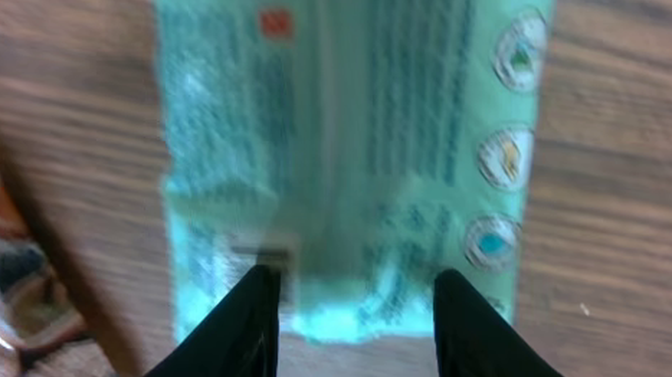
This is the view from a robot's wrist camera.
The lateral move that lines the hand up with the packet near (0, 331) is 85mm to the left.
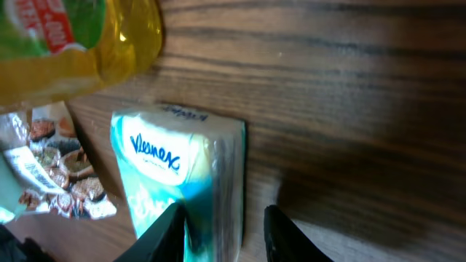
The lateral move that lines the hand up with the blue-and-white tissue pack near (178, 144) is 18mm to the left.
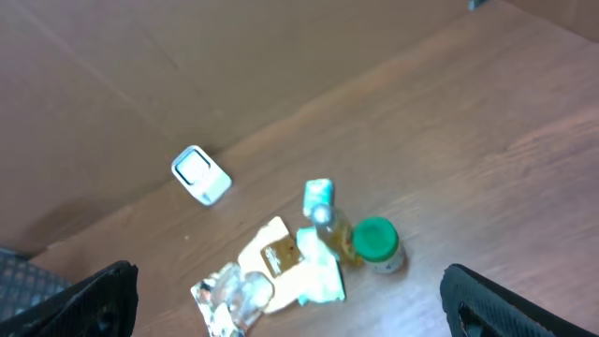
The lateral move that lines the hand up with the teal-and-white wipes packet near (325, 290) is 45mm to the right.
